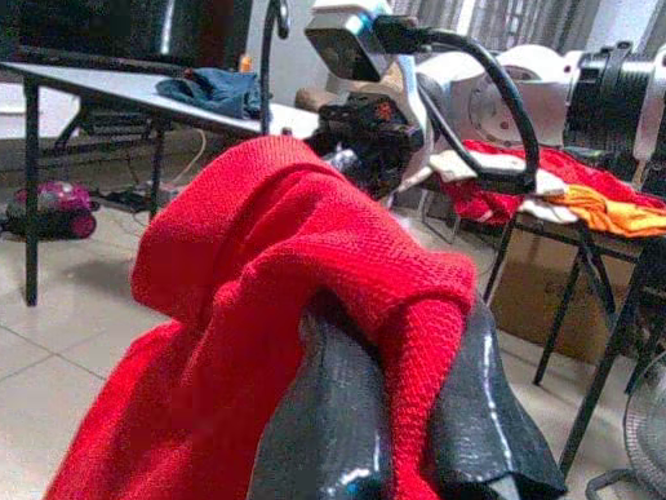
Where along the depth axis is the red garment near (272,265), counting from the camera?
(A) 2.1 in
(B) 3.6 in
(B) 3.6 in

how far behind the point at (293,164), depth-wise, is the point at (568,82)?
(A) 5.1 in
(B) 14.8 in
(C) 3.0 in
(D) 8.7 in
(D) 8.7 in

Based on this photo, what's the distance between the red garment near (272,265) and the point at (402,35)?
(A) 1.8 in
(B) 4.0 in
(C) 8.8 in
(C) 8.8 in

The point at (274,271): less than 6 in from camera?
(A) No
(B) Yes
(B) Yes

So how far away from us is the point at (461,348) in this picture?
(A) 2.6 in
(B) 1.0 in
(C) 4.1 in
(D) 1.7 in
(A) 2.6 in

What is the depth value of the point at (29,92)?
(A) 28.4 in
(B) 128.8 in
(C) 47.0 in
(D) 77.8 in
(C) 47.0 in

